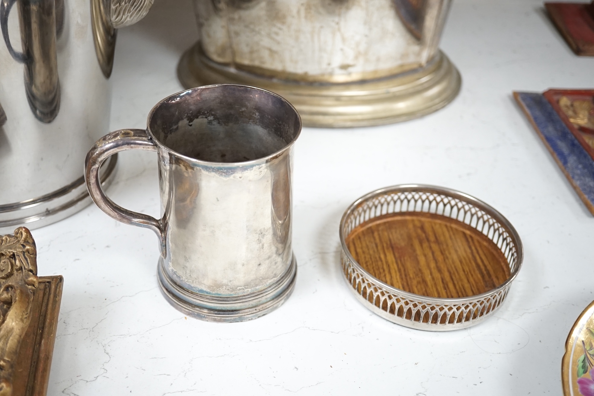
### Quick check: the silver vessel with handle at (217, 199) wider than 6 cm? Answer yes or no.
Yes

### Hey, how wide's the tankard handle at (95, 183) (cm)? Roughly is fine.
Roughly 4 cm

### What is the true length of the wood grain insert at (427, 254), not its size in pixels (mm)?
Roughly 112 mm

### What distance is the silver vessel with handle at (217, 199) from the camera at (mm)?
Roughly 512 mm

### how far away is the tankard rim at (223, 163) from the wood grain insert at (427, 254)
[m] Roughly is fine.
Roughly 0.19 m

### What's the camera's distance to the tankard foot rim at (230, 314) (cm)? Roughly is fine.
Roughly 56 cm

